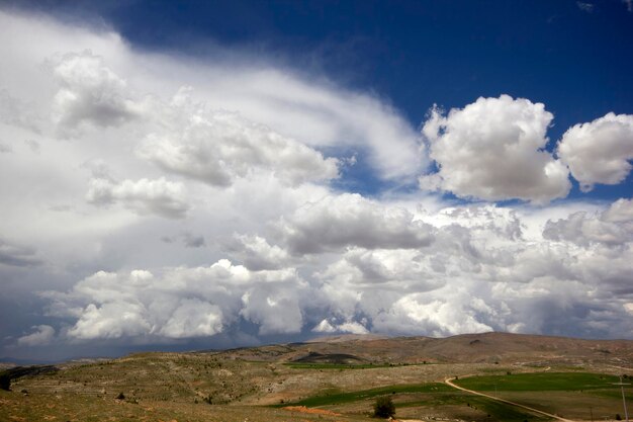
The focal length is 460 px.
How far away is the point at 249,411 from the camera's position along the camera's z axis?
192 ft

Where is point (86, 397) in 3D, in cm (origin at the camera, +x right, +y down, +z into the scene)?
(-2318, 1875, 4656)

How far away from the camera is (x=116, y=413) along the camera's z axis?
124 ft

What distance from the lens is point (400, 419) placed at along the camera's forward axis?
2901 inches

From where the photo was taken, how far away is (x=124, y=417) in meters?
36.3

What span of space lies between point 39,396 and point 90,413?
9.42 metres

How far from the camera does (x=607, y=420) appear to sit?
79.9m

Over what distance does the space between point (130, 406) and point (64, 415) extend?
988 centimetres

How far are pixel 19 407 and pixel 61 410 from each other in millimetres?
2979

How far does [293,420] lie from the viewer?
50531mm

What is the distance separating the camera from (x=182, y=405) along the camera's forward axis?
56875 millimetres

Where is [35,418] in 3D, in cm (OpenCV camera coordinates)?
(-1942, 1435, 3198)

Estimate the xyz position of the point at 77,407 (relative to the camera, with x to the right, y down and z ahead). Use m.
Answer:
(-20.07, 16.47, 38.78)

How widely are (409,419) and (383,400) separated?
5.13 meters

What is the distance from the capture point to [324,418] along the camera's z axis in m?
56.6

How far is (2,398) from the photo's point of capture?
1448 inches
